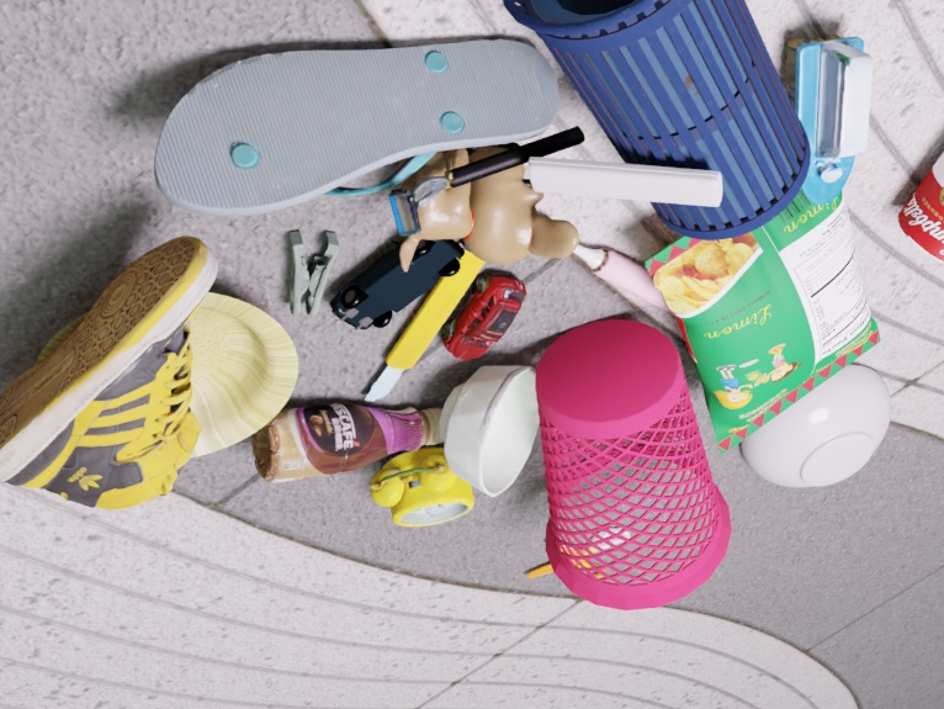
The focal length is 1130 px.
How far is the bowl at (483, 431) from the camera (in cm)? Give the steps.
Opposite edges: (490, 365), (490, 497)
True size parallel to the image plane ~ 11.6 cm
Size in pixels = 497 - 365 = 132 px
Distance from the camera = focal length * true size / size in pixels = 1130 * 11.6 / 132 = 99.3 cm
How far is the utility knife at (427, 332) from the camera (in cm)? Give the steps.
Opposite edges: (474, 255), (370, 402)
True size parallel to the image plane ~ 14.9 cm
Size in pixels = sqrt((474 - 370)**2 + (402 - 255)**2) = 180 px
Distance from the camera = focal length * true size / size in pixels = 1130 * 14.9 / 180 = 93.5 cm
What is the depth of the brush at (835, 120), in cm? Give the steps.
Opposite edges: (810, 41), (827, 203)
True size parallel to the image plane ~ 12.6 cm
Size in pixels = sqrt((827 - 810)**2 + (203 - 41)**2) = 163 px
Distance from the camera = focal length * true size / size in pixels = 1130 * 12.6 / 163 = 87.3 cm
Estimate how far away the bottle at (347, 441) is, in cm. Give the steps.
Opposite edges: (253, 449), (439, 422)
True size parallel to the image plane ~ 16.2 cm
Size in pixels = sqrt((439 - 253)**2 + (449 - 422)**2) = 188 px
Distance from the camera = focal length * true size / size in pixels = 1130 * 16.2 / 188 = 97.4 cm
